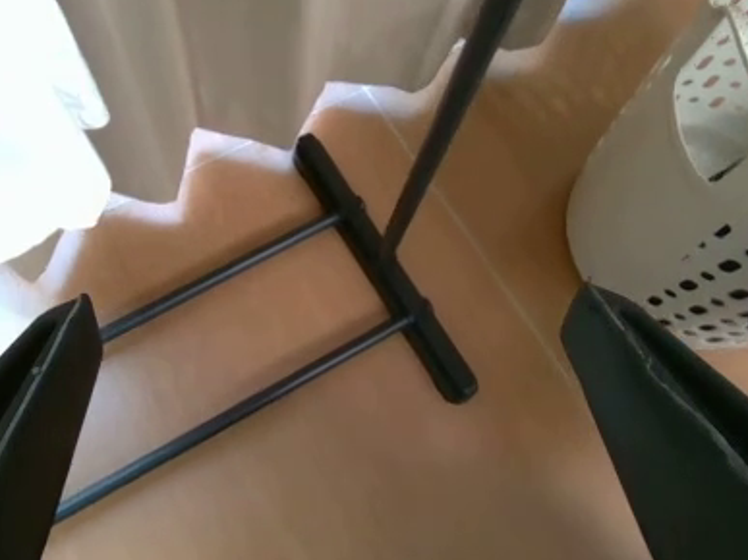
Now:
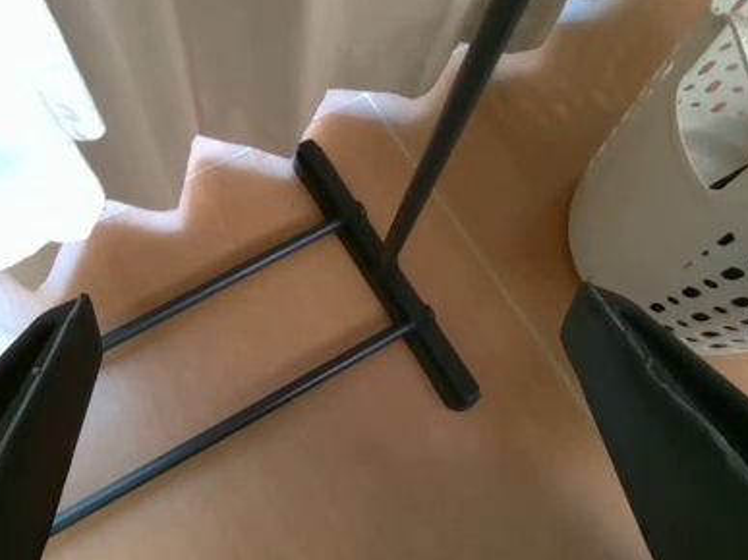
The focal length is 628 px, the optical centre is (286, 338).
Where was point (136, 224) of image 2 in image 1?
[136, 217]
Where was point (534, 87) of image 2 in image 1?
[534, 85]
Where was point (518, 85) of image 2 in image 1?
[519, 83]
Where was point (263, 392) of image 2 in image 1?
[262, 385]
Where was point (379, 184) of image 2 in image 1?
[378, 178]
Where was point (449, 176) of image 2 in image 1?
[448, 171]
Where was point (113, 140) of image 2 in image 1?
[116, 130]
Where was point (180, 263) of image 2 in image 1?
[179, 256]
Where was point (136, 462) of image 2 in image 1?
[135, 454]
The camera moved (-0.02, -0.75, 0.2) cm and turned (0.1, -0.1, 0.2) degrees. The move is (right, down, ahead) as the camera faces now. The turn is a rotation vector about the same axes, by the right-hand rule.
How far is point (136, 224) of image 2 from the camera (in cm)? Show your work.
Match in image 1: (136, 217)
Lens distortion: small
Without the rotation = (136, 217) rotated by (-0.1, 0.1, -0.2) degrees = (137, 219)
Shift in y = 219 - 224 = -5 px, too small to triangulate
Depth: about 81.7 cm
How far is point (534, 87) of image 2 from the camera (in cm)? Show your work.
Match in image 1: (534, 85)
Lens distortion: small
Without the rotation = (534, 85) rotated by (-0.1, 0.1, -0.2) degrees = (534, 85)
Shift in y = 85 - 87 = -2 px, too small to triangulate
Depth: about 90.0 cm
